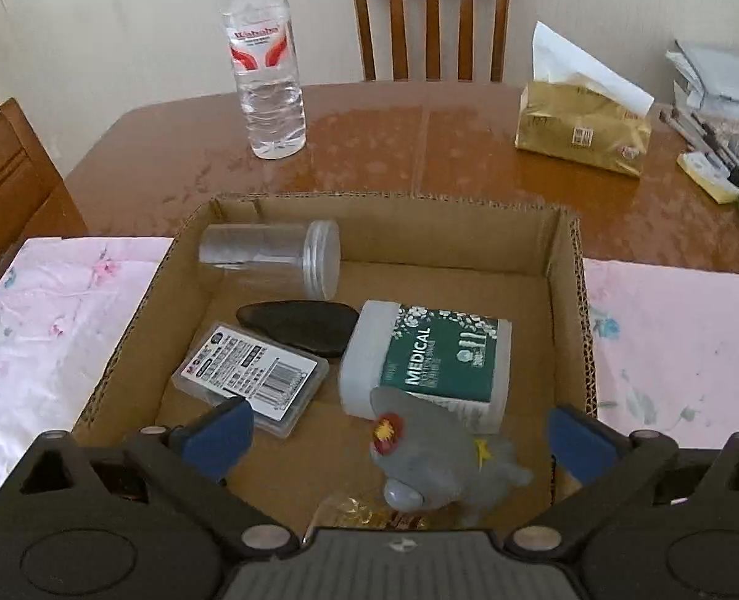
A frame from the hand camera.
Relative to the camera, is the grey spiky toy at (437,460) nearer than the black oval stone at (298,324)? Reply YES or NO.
YES

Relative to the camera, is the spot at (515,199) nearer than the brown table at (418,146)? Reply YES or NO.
YES

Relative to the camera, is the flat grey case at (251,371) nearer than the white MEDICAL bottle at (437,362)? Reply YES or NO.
NO

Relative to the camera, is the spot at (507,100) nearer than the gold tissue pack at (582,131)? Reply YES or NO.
NO

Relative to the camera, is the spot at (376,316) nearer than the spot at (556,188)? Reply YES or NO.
YES

